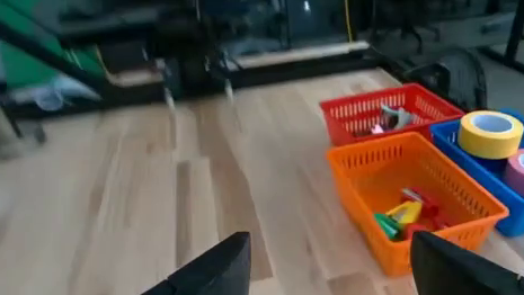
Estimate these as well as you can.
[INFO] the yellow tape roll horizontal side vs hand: right
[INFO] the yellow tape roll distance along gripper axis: 26.5 cm
